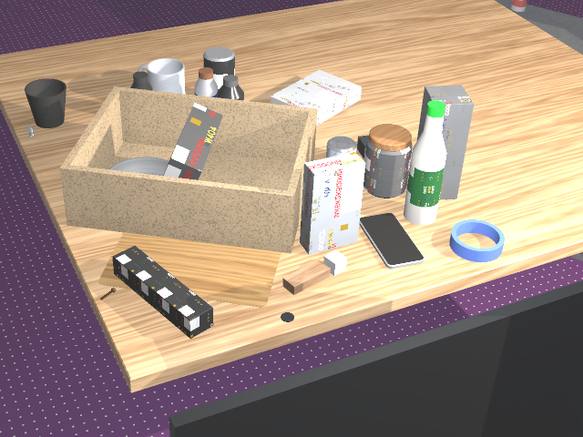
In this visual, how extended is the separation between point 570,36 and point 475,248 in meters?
1.34

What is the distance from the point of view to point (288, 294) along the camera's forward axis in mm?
1478

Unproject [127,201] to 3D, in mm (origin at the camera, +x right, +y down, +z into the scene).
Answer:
(-281, -29, 1553)

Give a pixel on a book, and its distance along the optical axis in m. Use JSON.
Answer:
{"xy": [320, 95], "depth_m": 1.963}

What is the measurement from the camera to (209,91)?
185.2 cm

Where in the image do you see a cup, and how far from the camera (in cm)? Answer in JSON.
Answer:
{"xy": [46, 102], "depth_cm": 182.1}

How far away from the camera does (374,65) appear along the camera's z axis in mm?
2163

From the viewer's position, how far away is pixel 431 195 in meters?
1.61

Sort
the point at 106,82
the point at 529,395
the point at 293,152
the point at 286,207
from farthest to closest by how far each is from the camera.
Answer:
the point at 106,82
the point at 293,152
the point at 286,207
the point at 529,395

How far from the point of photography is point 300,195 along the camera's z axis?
159.7cm

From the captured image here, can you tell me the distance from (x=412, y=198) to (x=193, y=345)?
496mm

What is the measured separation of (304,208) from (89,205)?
372 mm

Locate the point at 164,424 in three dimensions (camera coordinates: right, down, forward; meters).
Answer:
(-0.316, 0.514, 2.266)

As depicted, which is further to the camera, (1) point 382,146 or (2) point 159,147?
(2) point 159,147

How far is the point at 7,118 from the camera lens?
1.90 m

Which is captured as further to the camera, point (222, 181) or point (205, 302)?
point (222, 181)

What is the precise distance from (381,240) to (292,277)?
0.20 meters

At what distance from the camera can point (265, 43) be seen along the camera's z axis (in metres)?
2.24

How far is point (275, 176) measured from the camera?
1.75 m
